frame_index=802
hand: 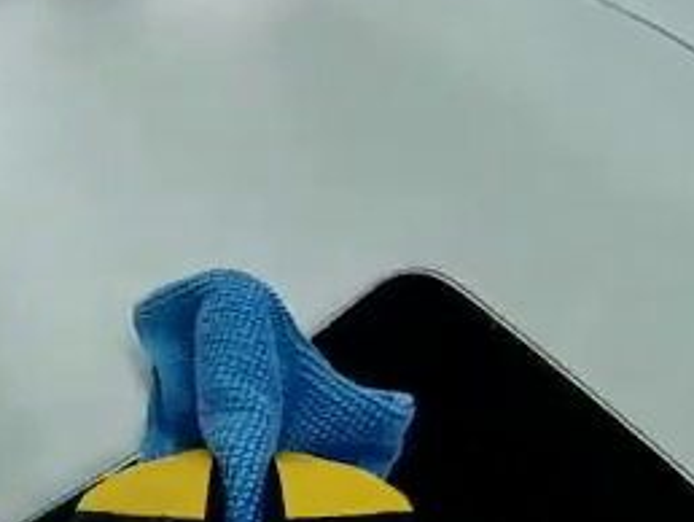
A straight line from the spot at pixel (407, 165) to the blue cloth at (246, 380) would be 130mm long.
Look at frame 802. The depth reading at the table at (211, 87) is 245mm.
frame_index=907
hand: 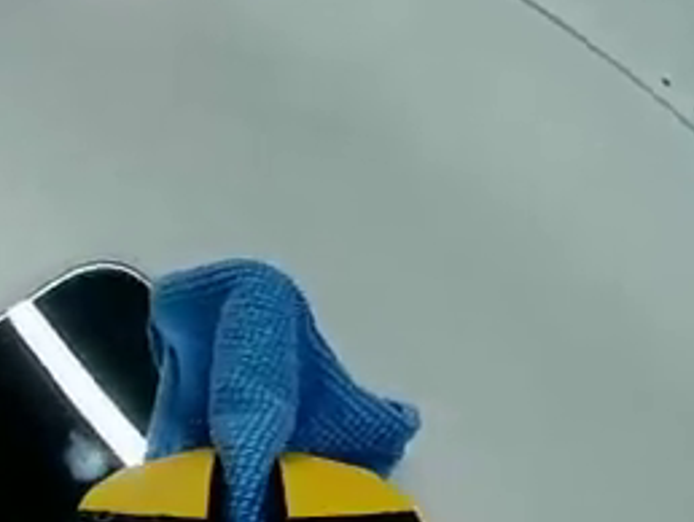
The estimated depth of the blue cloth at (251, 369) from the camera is 116mm.
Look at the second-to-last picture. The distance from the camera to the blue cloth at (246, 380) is 118mm.
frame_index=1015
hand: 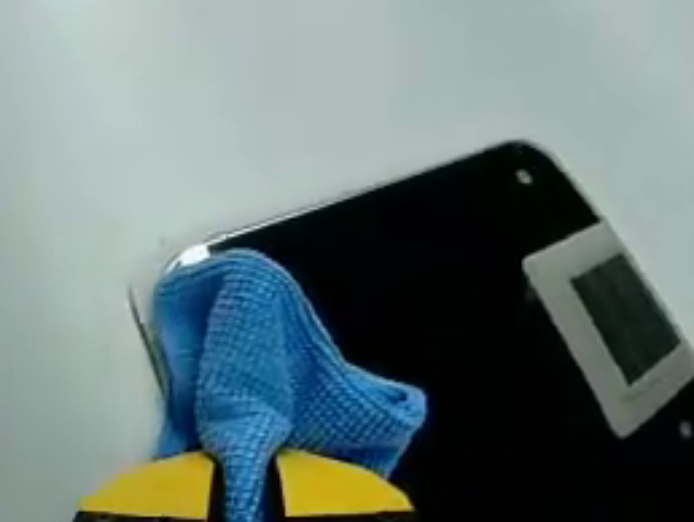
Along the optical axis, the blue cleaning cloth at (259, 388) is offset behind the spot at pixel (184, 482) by 22mm.
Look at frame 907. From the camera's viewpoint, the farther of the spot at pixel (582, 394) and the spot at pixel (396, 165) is the spot at pixel (396, 165).
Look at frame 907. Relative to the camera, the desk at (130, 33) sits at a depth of 217mm.
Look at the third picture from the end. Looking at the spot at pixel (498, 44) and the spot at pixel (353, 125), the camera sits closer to the spot at pixel (353, 125).
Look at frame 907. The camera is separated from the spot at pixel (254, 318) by 125mm.
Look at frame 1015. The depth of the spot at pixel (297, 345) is 124mm.
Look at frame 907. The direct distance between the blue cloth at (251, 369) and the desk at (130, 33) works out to 174mm.
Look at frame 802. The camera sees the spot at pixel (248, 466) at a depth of 103mm.
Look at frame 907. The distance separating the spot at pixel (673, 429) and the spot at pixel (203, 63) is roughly 239mm.
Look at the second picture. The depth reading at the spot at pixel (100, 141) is 179mm.
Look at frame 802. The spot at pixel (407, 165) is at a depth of 222mm.
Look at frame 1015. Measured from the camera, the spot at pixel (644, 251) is 207mm away.
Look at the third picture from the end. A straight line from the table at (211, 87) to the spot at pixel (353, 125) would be 69mm long.
